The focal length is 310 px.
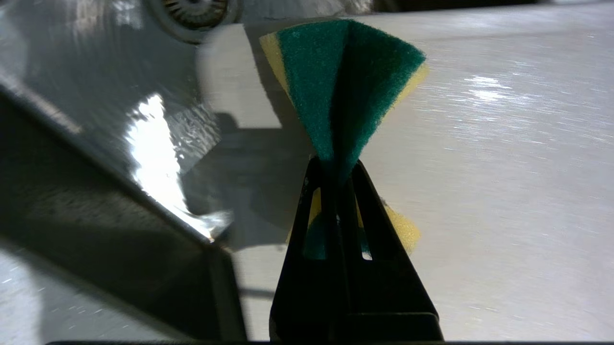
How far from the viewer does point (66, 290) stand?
0.23 metres

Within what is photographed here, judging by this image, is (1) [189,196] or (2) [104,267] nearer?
(2) [104,267]

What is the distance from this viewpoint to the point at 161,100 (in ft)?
1.34

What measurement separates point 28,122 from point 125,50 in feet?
0.45

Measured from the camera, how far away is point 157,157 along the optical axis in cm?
42.1

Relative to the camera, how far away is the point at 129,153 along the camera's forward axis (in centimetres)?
40.6

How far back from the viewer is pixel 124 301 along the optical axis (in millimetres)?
264

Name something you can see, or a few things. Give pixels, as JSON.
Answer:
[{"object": "board", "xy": [503, 168]}, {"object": "pinched sponge", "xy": [342, 81]}]

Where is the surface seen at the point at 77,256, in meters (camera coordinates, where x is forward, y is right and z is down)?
(0.259, -0.194, 0.068)

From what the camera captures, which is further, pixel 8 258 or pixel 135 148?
pixel 135 148

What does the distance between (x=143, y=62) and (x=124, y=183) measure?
15.9cm

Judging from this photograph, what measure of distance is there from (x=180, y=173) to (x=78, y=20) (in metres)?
0.21

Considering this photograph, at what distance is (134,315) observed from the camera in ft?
0.85

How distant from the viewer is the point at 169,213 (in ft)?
1.45

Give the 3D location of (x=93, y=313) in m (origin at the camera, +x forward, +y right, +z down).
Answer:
(0.240, -0.167, 0.107)

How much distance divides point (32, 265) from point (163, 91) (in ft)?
0.84

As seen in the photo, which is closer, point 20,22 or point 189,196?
point 20,22

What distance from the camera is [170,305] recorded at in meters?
0.31
